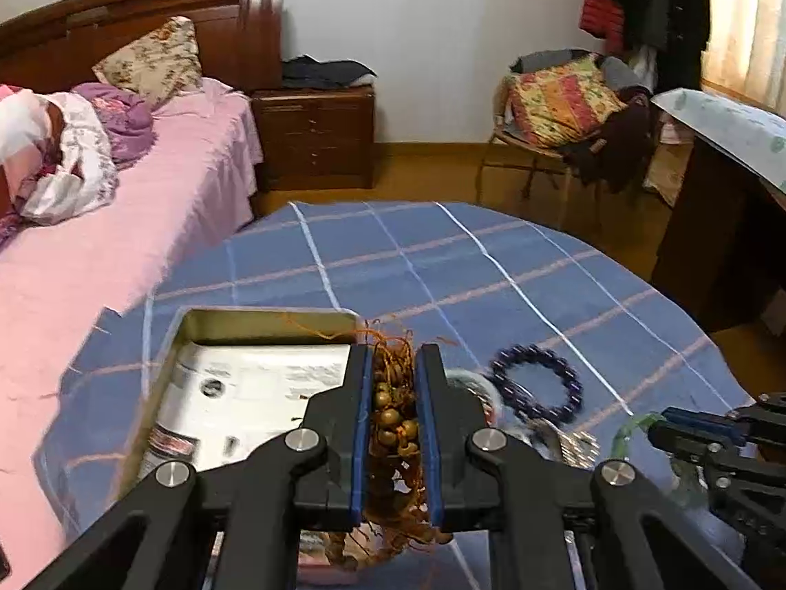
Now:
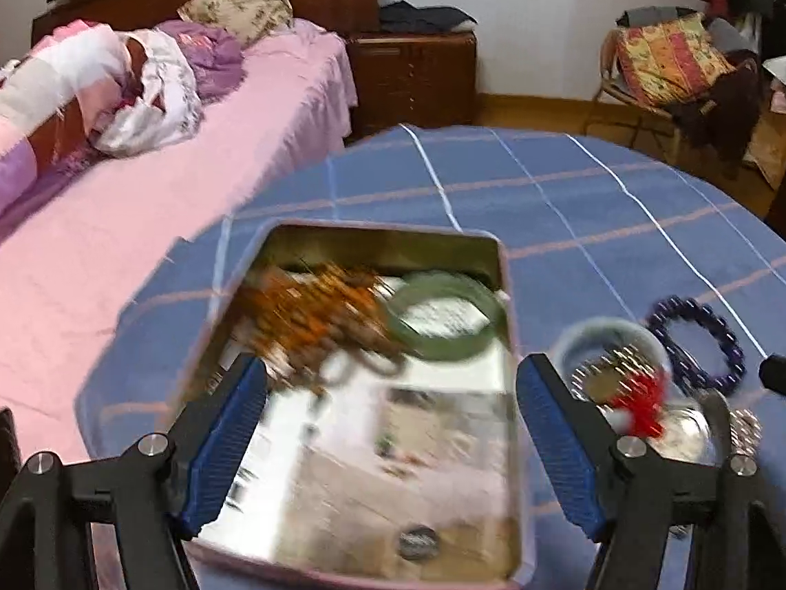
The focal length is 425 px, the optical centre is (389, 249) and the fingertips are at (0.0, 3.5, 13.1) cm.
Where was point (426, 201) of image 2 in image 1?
[309, 278]
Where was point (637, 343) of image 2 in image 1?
[475, 388]
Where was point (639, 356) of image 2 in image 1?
[476, 398]
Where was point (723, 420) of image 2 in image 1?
[555, 443]
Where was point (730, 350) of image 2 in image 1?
[569, 384]
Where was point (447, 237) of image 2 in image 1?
[318, 314]
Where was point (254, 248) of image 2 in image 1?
[173, 330]
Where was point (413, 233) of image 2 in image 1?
[295, 313]
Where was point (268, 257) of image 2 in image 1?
[184, 335]
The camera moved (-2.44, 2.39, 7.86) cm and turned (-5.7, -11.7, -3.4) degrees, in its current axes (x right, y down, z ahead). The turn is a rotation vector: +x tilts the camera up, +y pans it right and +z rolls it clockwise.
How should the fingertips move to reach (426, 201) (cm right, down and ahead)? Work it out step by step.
In image 1: (309, 278)
Lens distortion: small
With the camera's turn undone = (309, 278) rotated by (5.7, 11.7, 3.4) degrees = (396, 233)
Parallax in y = 233 − 201 = 32 px
Pixels from centre = 233 − 249 = -16 px
Depth = (focal length × move down − pixels from centre × move ahead) / parallax = (425 × 2.39 − (-16) × 7.86) / 32 = (1015.75 − (-125.76)) / 32 = 1141.51 / 32 = 35.7 cm
Right of the camera = (x − centre x) × depth / focal length = (426 − 389) × 35.7 / 425 = 3.1 cm
Down from the camera = (y − centre y) × depth / focal length = (201 − 249) × 35.7 / 425 = -4.0 cm
Offset = (right, down, depth) − fingertips = (3.1, -4.0, 35.7) − (0.0, 3.5, 13.1) = (3.1, -7.5, 22.6) cm
Would closing now pinch that exact spot? no
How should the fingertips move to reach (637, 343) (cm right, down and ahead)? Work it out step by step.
In image 1: (475, 388)
Lens distortion: too large to triangulate
Depth ≈ 21.0 cm
Right of the camera ≈ 14.2 cm
Down from the camera ≈ 5.4 cm
Offset = (right, down, depth) − fingertips = (14.2, 5.4, 21.0) − (0.0, 3.5, 13.1) = (14.2, 1.9, 7.9) cm
Would closing now pinch that exact spot? no
